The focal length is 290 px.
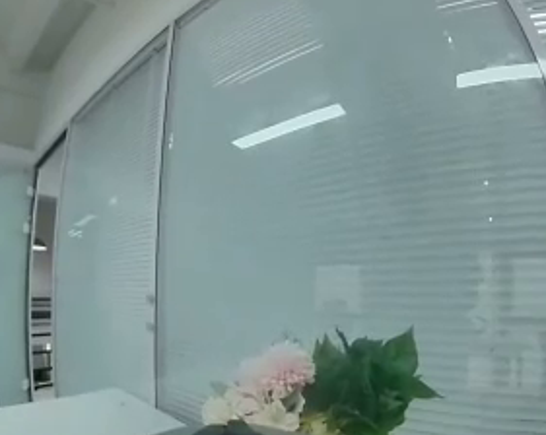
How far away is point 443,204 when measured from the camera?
526 mm

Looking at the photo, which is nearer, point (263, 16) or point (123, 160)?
point (263, 16)

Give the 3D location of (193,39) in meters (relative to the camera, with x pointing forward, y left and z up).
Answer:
(1.064, 0.283, 0.697)

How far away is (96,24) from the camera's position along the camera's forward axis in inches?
70.16

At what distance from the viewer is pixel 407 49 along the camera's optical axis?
2.040ft

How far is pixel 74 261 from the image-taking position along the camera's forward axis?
1.278m

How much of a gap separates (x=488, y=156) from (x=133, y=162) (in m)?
1.134

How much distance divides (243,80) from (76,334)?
1328 mm

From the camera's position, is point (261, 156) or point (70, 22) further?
point (70, 22)

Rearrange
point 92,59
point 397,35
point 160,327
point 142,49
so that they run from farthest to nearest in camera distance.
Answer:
1. point 92,59
2. point 142,49
3. point 160,327
4. point 397,35

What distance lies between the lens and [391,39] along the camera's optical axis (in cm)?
64.6

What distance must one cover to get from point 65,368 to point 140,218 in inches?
40.17

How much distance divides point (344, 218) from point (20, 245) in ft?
8.271

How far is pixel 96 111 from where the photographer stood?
146.7cm

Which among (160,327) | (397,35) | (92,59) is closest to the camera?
(397,35)

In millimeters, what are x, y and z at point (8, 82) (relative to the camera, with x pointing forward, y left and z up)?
(2006, 2295, 1365)

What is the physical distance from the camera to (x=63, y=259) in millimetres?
1370

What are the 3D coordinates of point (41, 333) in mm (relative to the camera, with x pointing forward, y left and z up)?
(1831, 1893, -887)

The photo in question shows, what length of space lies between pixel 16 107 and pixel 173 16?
204.0 centimetres

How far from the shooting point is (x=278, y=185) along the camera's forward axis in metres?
0.727

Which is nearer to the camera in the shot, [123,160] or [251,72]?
[251,72]

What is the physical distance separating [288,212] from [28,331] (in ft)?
7.933

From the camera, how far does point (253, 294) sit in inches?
27.46
